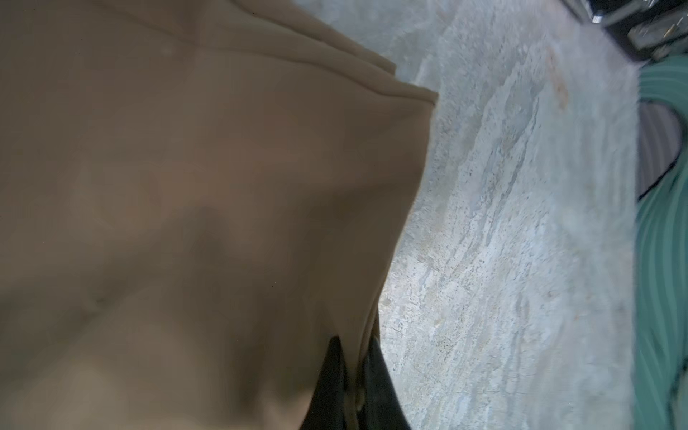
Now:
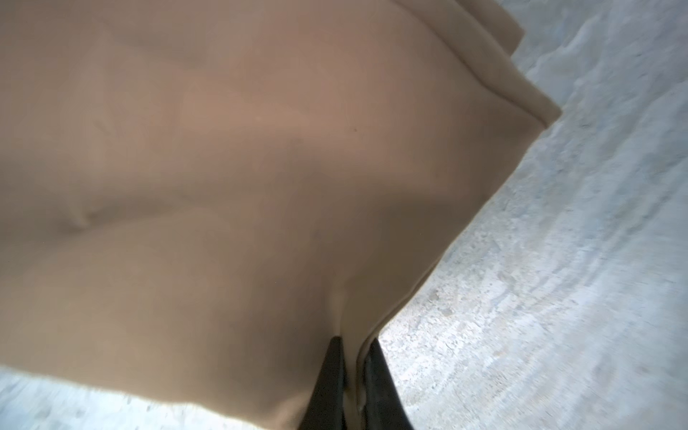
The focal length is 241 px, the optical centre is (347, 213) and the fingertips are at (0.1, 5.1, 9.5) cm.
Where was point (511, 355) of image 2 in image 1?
[448, 319]
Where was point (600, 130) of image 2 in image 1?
[458, 131]
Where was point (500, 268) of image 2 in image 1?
[418, 253]
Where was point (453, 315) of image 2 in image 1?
[392, 302]
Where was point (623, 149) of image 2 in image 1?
[478, 140]
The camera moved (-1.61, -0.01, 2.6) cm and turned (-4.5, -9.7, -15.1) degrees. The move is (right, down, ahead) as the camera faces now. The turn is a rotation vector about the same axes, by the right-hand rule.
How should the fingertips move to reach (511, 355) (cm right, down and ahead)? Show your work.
Match in image 1: (448, 319)
Lens distortion: small
Corrected for the turn = (448, 319) rotated by (4.5, 9.7, 15.1) degrees = (463, 333)
Disparity in x = 463 - 511 = -48 px
Pixels from centre = 463 - 347 = 116 px
Depth = (focal length · move right - pixels from centre · move ahead) / disparity = (241 · (-1.61) - 116 · 2.6) / (-48) = (-388.01 - 301.6) / (-48) = -689.61 / (-48) = 14.4 cm
Right of the camera ≈ 9.8 cm
Down from the camera ≈ 7.9 cm
From the fingertips = (right, down, depth) - fingertips = (9.8, 7.9, 14.4) - (0.1, 5.1, 9.5) = (9.7, 2.8, 4.9) cm
Would closing now pinch that exact spot? no
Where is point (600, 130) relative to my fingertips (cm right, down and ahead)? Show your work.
Match in image 1: (458, 131)
Lens distortion: small
Corrected for the turn = (458, 131) rotated by (4.5, 9.7, 15.1) degrees = (540, 141)
Disparity in x = 540 - 600 = -60 px
Pixels from centre = 540 - 347 = 193 px
Depth = (focal length · move right - pixels from centre · move ahead) / disparity = (241 · (-1.61) - 193 · 2.6) / (-60) = (-388.01 - 501.8) / (-60) = -889.81 / (-60) = 14.8 cm
Right of the camera ≈ 15.6 cm
Down from the camera ≈ -4.8 cm
From the fingertips = (right, down, depth) - fingertips = (15.6, -4.8, 14.8) - (0.1, 5.1, 9.5) = (15.5, -9.9, 5.3) cm
Would closing now pinch that exact spot? no
